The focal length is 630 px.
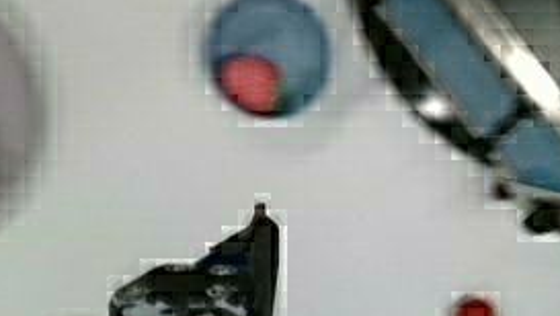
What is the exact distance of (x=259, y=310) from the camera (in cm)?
12.0

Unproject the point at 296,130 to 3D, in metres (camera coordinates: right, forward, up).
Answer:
(0.015, 0.566, 0.025)

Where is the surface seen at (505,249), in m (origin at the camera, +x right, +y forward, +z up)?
(0.199, 0.557, -0.080)

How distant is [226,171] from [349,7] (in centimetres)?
18.3

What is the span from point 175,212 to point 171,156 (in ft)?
0.162

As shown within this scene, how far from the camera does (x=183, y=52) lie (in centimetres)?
56.2

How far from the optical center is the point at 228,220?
57.0cm

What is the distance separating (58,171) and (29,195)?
0.106ft

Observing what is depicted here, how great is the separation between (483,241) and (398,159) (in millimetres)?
103

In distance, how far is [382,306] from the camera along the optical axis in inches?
22.35

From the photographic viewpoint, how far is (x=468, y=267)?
0.560 meters

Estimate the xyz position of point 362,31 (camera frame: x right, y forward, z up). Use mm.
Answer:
(73, 556, 113)

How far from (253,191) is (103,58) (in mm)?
179

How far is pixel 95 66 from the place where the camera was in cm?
56.7

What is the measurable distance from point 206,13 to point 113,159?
0.503ft

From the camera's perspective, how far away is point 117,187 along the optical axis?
0.571 m

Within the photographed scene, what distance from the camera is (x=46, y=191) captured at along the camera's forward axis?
0.572 m

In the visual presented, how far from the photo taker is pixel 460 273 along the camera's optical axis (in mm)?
561
